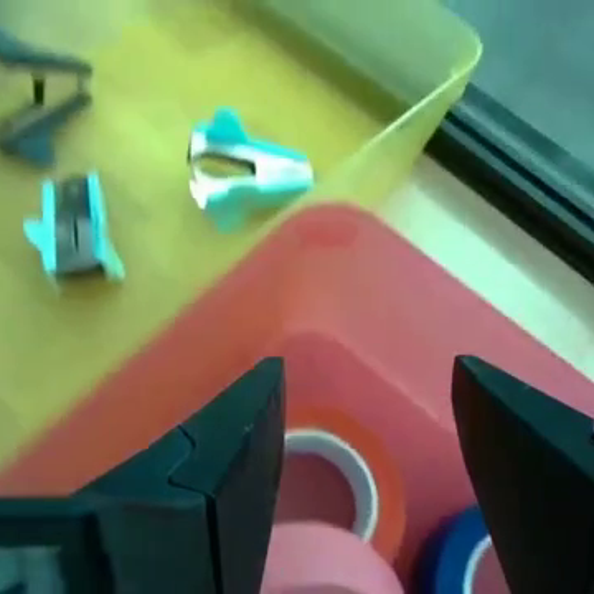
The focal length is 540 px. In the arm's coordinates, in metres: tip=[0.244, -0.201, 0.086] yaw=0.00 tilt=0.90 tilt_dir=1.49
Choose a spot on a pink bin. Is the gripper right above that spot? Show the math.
Pink bin: at (350, 297)
Where the gripper would land: (332, 485)
Error right in the picture ≈ 0.007 m
Error up in the picture ≈ 0.077 m
Picture right, in the arm's axes = (cos(yaw), sin(yaw)) = (cos(0.00), sin(0.00)) = (1.000, 0.000)
Picture up, in the arm's axes = (-sin(yaw), cos(yaw)) = (0.000, 1.000)
Move = error right * picture right + error up * picture up = 0.007 * (1.000, 0.000) + 0.077 * (0.000, 1.000) = (0.007, 0.077) m
New position = tip + move = (0.244, -0.201) + (0.007, 0.077) = (0.251, -0.124) m
Length of the move = sqrt(0.007^2 + 0.077^2) = 0.077 m
Lined up (within 0.02 m)? 0.077 >= 0.02, so no
